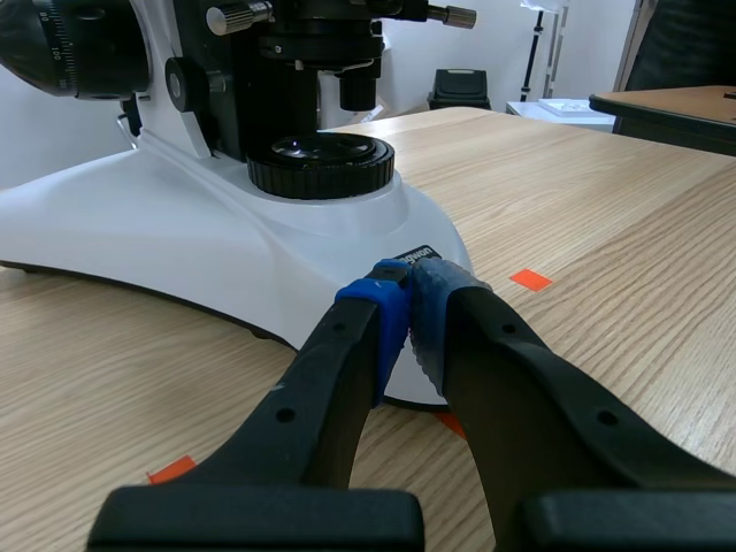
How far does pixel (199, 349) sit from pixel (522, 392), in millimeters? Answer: roughly 176 mm
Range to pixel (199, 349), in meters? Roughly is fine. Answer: Around 0.22 m.
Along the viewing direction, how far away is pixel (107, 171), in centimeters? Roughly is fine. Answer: Roughly 25 cm from the viewpoint.
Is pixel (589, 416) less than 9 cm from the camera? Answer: Yes
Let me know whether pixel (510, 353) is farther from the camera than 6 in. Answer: No
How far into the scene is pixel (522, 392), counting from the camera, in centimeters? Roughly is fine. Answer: 8 cm or so.
